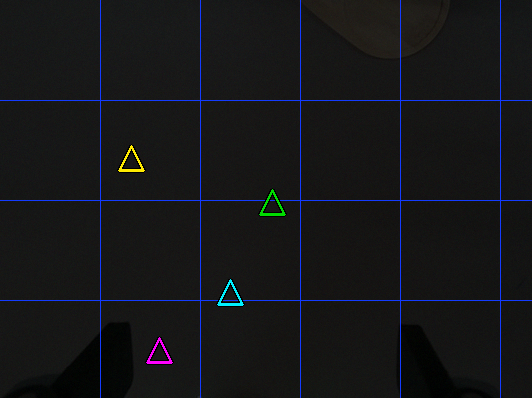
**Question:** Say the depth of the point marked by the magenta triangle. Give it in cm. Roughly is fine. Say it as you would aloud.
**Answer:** Seventy-three centimetres.

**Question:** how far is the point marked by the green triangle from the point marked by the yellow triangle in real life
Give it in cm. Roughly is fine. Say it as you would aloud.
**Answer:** Twenty-one centimetres.

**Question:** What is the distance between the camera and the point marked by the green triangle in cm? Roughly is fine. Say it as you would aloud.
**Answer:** Sixty-four centimetres.

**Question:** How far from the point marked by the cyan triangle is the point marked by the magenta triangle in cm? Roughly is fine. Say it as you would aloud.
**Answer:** Sixteen centimetres.

